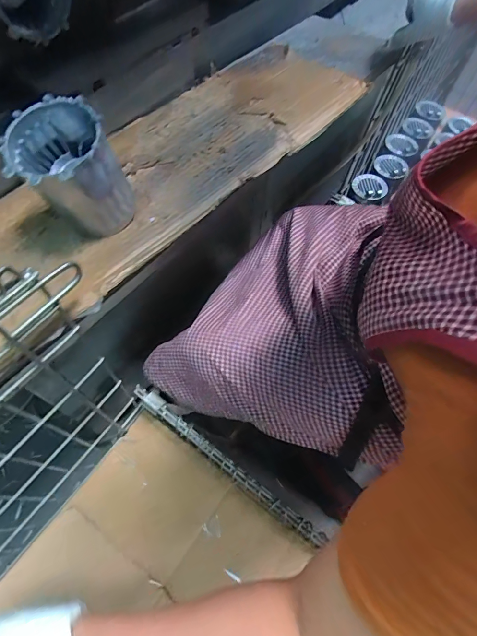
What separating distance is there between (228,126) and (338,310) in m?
0.312

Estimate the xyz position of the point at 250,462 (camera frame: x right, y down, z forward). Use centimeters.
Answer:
(3.4, 41.5, 103.9)

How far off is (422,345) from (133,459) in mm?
604

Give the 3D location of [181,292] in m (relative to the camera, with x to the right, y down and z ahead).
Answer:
(-0.143, -0.063, 0.910)

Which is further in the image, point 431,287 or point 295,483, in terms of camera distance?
point 295,483

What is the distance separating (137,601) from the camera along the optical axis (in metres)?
0.576

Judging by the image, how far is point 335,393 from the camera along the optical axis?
1.530 ft

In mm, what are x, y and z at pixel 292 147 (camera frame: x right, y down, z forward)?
(77, -242, 514)

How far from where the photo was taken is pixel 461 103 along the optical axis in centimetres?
137.4

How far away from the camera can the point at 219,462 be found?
0.606m

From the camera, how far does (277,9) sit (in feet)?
2.186

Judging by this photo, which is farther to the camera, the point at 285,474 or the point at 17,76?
the point at 285,474

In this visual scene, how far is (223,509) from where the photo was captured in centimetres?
63.8

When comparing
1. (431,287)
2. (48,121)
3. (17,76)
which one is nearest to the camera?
(431,287)

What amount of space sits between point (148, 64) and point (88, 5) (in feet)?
0.291

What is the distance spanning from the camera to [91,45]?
45.6cm

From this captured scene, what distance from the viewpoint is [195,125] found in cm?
53.3

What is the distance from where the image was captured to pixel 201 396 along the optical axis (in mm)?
637

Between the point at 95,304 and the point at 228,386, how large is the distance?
254mm

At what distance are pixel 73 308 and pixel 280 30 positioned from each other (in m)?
0.673

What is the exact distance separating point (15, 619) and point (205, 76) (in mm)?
734

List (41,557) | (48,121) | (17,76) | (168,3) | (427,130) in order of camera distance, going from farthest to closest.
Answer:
1. (427,130)
2. (41,557)
3. (168,3)
4. (17,76)
5. (48,121)

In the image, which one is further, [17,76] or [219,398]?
[219,398]
